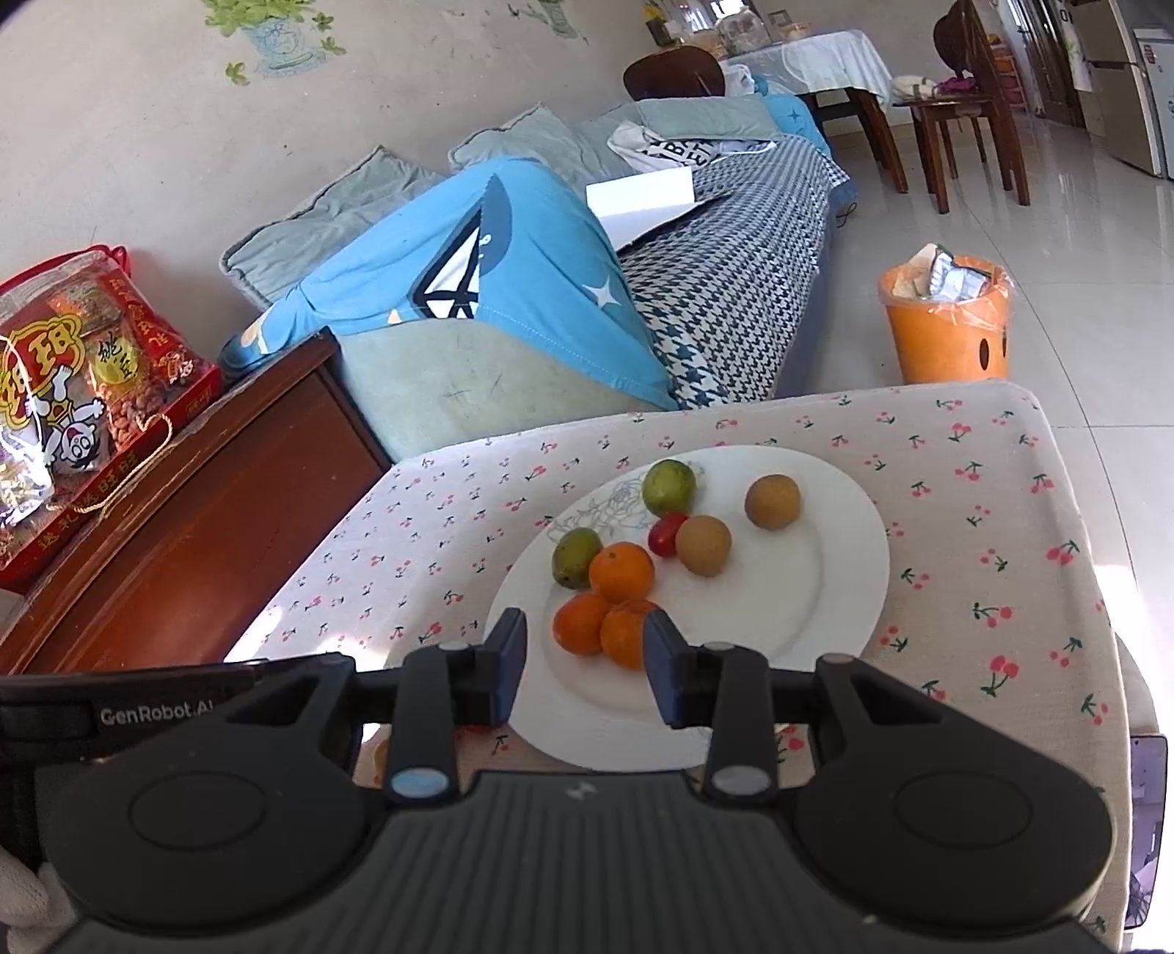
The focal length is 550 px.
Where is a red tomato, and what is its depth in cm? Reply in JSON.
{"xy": [666, 533], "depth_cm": 27.3}
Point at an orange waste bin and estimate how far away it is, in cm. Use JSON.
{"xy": [947, 331], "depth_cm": 53.9}
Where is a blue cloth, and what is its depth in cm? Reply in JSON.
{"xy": [514, 257], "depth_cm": 36.0}
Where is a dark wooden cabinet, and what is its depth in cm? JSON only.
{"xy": [184, 528], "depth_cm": 38.4}
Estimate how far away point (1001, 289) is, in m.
0.486
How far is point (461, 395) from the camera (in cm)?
47.6
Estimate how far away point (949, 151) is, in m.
1.640
